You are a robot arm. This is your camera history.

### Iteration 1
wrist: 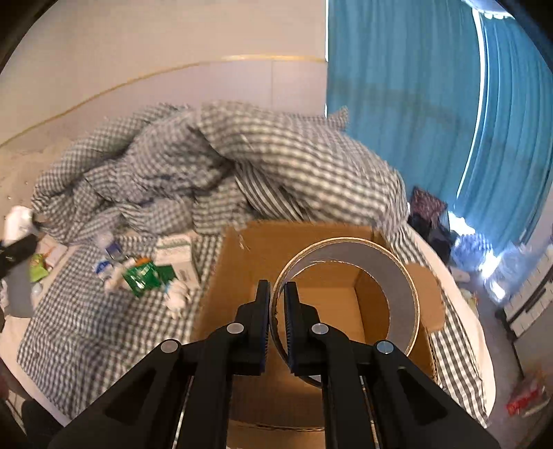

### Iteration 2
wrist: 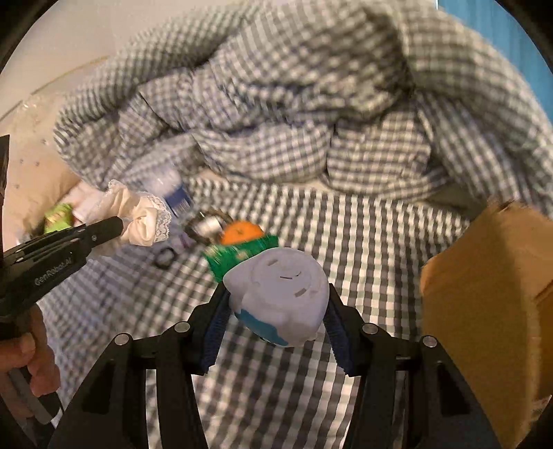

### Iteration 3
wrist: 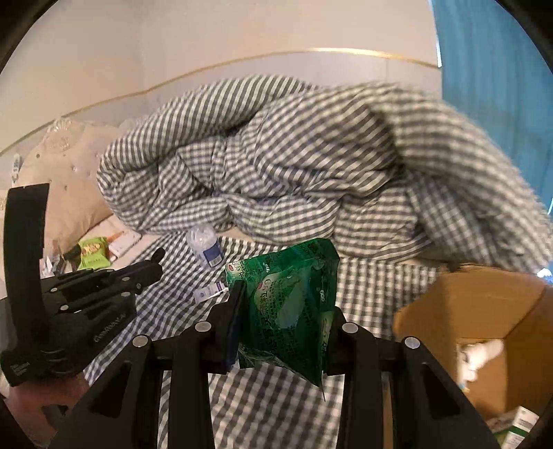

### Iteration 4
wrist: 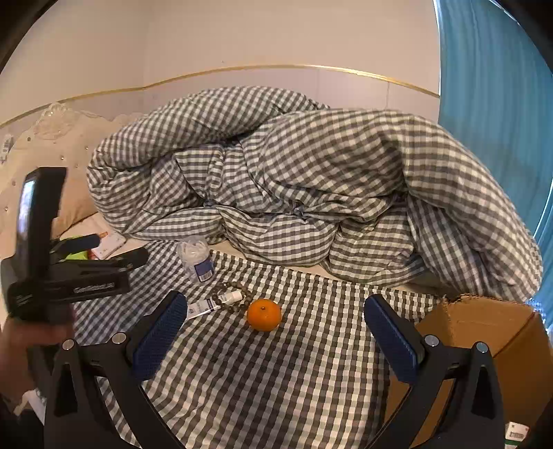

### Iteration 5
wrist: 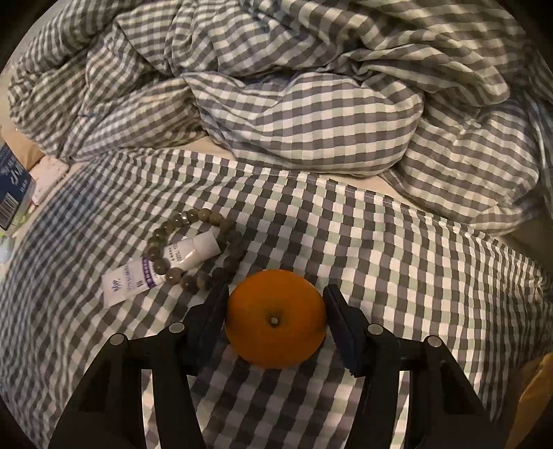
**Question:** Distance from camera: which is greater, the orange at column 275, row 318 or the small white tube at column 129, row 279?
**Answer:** The small white tube

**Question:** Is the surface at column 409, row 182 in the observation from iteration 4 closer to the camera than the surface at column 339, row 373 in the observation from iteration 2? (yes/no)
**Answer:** No

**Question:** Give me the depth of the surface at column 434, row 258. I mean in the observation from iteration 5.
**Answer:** Roughly 14.9 cm

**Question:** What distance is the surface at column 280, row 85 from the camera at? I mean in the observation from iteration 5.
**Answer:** Roughly 19.0 cm

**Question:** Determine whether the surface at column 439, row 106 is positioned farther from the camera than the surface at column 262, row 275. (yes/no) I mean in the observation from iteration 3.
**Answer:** Yes

